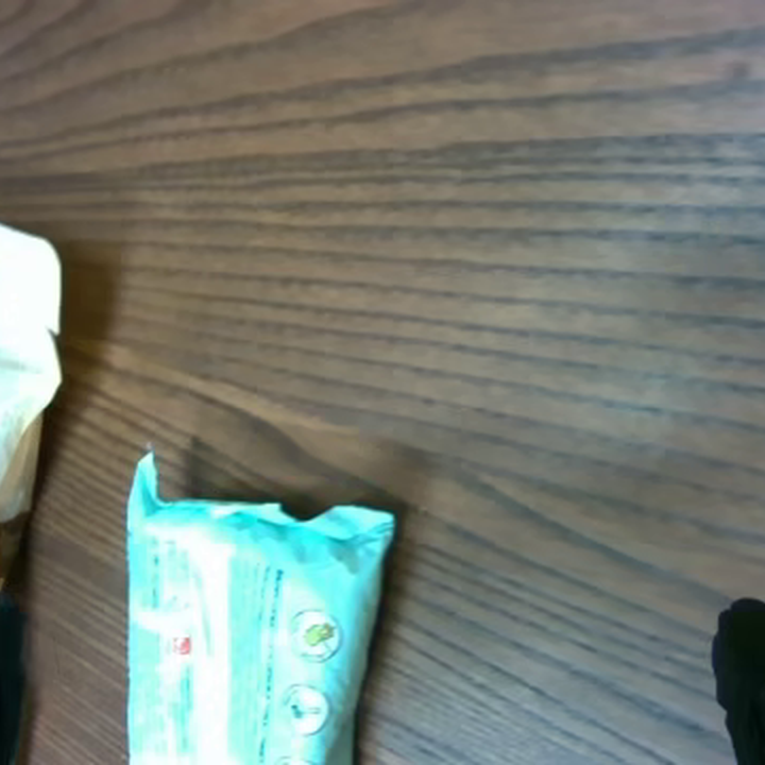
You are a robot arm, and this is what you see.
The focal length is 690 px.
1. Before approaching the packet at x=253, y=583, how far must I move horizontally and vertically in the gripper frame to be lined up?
0.033 m left, 0.045 m down
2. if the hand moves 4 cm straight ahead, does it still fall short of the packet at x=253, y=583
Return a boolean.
true
